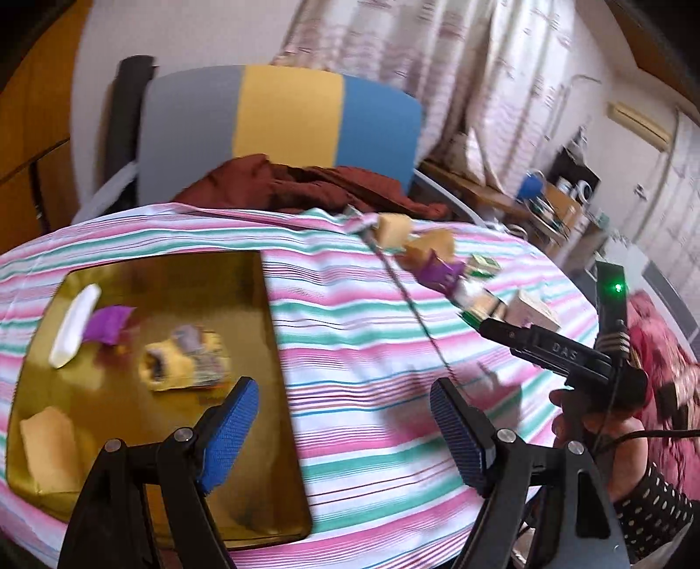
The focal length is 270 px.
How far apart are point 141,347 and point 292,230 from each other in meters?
0.30

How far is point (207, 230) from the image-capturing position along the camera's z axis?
384 millimetres

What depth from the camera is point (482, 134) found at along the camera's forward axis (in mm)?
1075

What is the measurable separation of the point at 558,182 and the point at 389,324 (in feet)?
8.61

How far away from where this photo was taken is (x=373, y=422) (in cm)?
22.6

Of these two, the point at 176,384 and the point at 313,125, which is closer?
the point at 176,384

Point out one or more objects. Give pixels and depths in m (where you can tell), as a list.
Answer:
- gold tray [263,350]: 0.258 m
- cluttered shelf [551,205]: 1.649 m
- dark red cloth [306,184]: 0.563 m
- white bar [72,324]
- purple packet [107,322]
- yellow pouch [184,361]: 0.175 m

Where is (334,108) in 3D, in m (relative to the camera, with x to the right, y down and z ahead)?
(-0.037, -0.737, 0.806)

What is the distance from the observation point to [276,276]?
33.4 cm

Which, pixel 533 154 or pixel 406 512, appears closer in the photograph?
pixel 406 512

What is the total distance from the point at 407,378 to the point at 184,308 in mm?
259

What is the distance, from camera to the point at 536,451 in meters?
0.06

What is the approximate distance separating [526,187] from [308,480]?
2.30 meters

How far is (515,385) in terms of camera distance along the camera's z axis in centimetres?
29.3

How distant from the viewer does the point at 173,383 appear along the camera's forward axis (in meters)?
0.17

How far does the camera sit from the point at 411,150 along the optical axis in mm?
1011

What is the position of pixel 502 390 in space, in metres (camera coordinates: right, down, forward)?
(0.198, 0.105, 0.283)

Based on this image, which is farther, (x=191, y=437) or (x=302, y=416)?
(x=302, y=416)
